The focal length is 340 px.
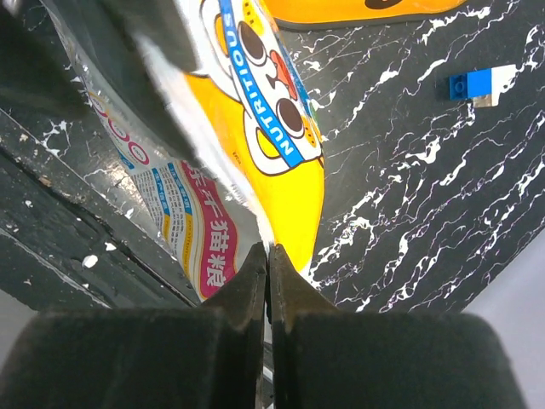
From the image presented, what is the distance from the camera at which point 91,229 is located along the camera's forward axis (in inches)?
15.30

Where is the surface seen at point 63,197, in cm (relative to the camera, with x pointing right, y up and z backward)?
(-23.7, 1.2, -37.4)

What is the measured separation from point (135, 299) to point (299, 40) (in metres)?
0.375

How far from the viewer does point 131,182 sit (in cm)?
38.4

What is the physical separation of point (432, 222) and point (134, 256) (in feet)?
1.378

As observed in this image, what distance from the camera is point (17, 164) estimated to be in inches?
14.02

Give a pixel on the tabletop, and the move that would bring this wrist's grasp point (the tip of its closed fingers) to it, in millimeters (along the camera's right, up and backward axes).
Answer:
[409, 195], offset (197, 37, -329)

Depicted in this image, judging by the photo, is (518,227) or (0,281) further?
(518,227)

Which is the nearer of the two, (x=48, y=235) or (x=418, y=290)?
(x=48, y=235)

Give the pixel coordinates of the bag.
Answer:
(272,170)

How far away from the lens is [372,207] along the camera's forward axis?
468 mm

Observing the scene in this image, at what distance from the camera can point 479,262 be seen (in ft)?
1.769

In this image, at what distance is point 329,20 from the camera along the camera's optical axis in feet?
1.275

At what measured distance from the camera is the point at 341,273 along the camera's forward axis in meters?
0.480

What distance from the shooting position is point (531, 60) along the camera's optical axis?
1.570 feet

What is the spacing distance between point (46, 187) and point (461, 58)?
1.792ft

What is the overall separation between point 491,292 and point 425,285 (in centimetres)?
13.3

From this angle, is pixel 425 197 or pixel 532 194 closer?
pixel 425 197

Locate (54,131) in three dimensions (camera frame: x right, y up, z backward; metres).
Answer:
(-0.234, 0.081, -0.353)
